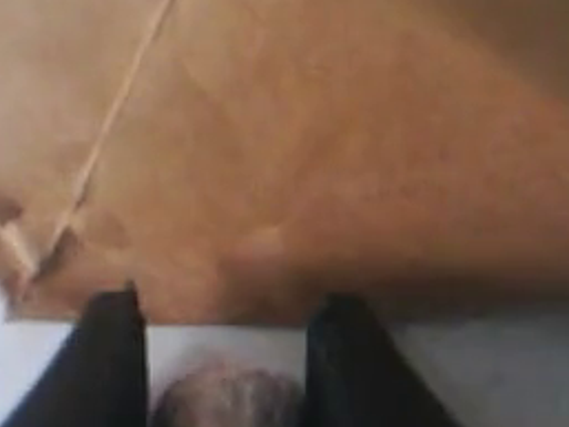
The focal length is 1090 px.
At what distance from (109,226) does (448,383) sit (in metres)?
0.046

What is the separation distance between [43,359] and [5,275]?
0.011 meters

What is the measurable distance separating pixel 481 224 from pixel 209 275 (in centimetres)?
3.3

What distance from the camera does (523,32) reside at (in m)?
0.106

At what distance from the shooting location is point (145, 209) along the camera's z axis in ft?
0.405

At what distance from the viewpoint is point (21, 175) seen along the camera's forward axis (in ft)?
0.405

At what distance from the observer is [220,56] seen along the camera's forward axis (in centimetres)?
10.7

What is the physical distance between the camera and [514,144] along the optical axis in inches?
4.42

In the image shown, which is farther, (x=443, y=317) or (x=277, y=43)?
(x=443, y=317)

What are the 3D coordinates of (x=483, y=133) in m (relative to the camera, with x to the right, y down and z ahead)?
(0.020, -0.008, 0.111)

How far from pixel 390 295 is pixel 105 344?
4.3 centimetres

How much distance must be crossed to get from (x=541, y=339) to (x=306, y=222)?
39mm

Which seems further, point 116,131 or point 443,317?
point 443,317

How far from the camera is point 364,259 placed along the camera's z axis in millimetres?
128

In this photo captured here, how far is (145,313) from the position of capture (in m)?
0.111

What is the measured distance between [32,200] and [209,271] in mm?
23

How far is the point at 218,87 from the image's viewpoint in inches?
4.31

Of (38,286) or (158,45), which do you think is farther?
(38,286)

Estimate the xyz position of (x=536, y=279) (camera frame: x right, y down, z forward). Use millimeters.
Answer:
(30, 8, 133)

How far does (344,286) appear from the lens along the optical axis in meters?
0.132

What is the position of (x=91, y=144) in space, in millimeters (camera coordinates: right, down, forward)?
(-21, -7, 118)
